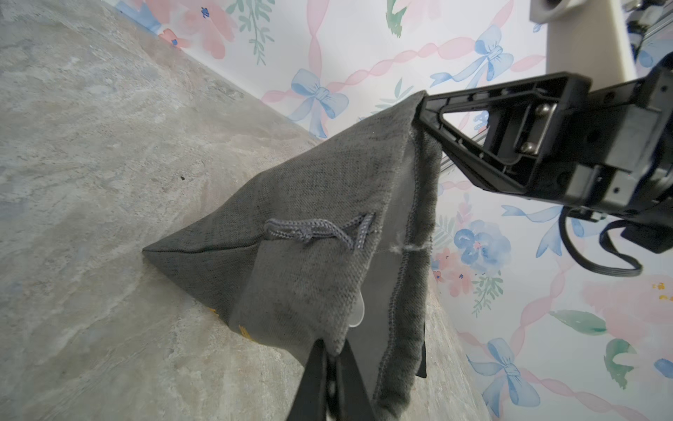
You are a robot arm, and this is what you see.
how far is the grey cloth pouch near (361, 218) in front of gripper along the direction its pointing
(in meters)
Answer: 0.03 m
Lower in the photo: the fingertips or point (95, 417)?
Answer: Point (95, 417)
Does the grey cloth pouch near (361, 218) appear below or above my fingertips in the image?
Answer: Above
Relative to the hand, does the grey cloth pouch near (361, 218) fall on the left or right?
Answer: Right
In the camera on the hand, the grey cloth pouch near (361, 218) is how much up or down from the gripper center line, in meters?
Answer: 0.04 m up
